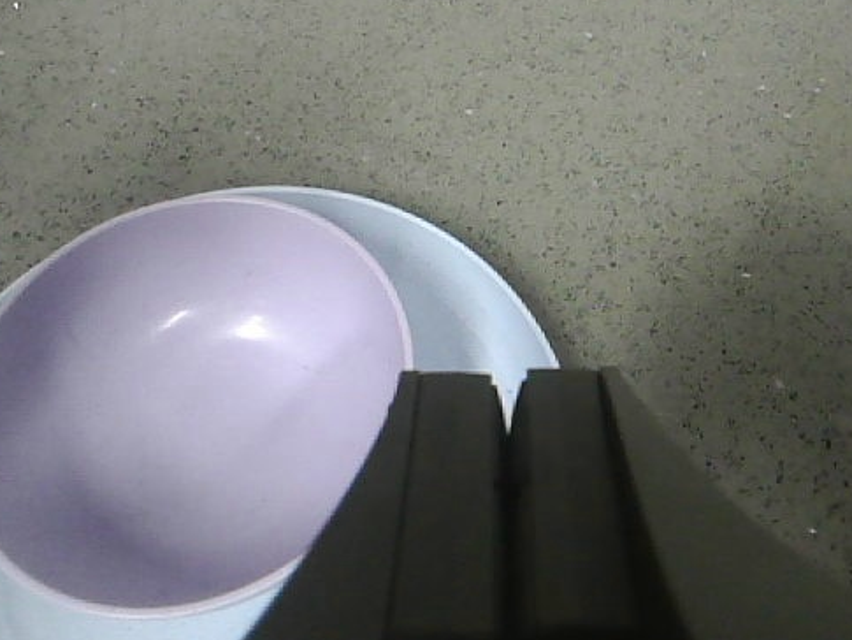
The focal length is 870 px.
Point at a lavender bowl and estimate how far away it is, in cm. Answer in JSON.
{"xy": [174, 398], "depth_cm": 30.5}
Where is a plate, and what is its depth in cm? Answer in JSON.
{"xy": [469, 326], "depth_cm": 33.0}
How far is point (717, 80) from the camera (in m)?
0.440
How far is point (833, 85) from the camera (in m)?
0.444
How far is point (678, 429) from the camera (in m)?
0.332
